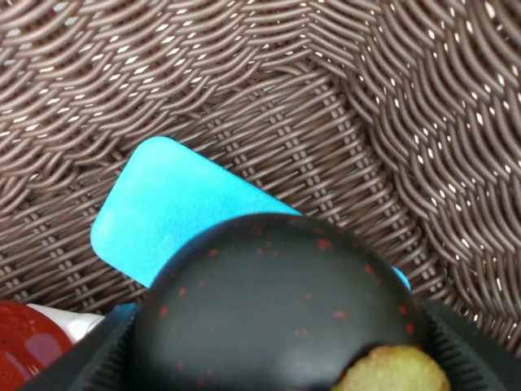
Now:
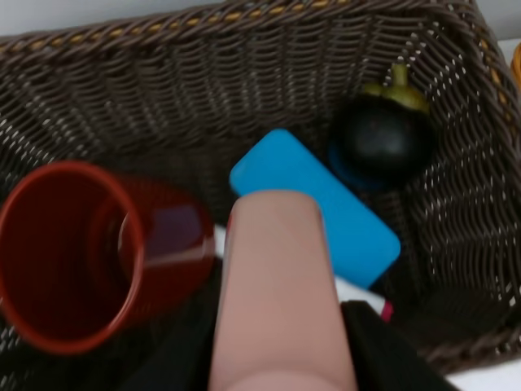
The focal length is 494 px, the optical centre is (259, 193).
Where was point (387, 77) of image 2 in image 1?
out of view
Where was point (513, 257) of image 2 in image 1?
out of view
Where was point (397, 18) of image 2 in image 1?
out of view
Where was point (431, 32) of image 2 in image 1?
out of view
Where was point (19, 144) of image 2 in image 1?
out of view
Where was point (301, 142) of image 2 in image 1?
[200, 141]
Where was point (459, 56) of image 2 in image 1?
out of view
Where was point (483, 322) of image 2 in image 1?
out of view
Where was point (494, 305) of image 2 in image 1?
out of view
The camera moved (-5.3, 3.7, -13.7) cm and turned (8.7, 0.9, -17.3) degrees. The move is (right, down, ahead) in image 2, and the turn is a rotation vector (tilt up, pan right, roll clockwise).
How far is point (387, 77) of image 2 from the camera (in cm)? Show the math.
Same point in image 1: out of view, so can't triangulate
Estimated depth: about 31.7 cm
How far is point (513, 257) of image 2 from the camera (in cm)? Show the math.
Same point in image 1: out of view, so can't triangulate
Estimated depth: about 24.0 cm
